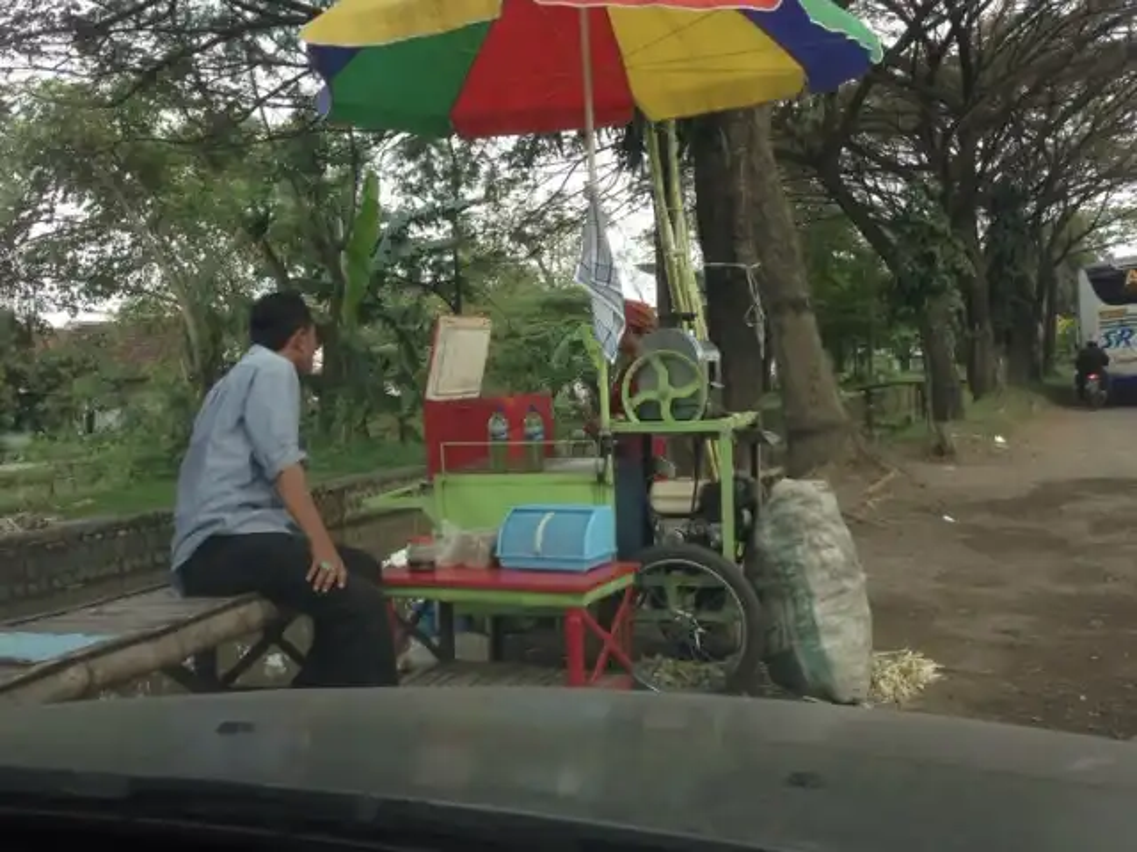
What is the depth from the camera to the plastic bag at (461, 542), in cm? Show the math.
Edges: (435, 545), (494, 545)
Real size parallel to the image plane ≈ 24.1 cm
Size in pixels = 494 - 435 = 59 px
Focal length ≈ 1340 px
Distance from the camera = focal length · real size / size in pixels = 1340 · 24.1 / 59 = 547.4 cm
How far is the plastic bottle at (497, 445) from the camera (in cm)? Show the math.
Edges: (498, 411), (499, 472)
Real size parallel to the image plane ≈ 26.9 cm
Size in pixels = √((499 - 498)² + (472 - 411)²) = 61 px
Distance from the camera = focal length · real size / size in pixels = 1340 · 26.9 / 61 = 590.9 cm
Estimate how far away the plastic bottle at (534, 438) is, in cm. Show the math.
Edges: (534, 409), (534, 471)
Real size parallel to the image plane ≈ 28.2 cm
Size in pixels = 471 - 409 = 62 px
Distance from the camera = focal length · real size / size in pixels = 1340 · 28.2 / 62 = 609.5 cm
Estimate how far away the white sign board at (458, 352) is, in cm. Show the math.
Edges: (465, 315), (452, 400)
Real size parallel to the image plane ≈ 38.7 cm
Size in pixels = √((465 - 452)² + (400 - 315)²) = 86 px
Distance from the camera = focal length · real size / size in pixels = 1340 · 38.7 / 86 = 603.0 cm
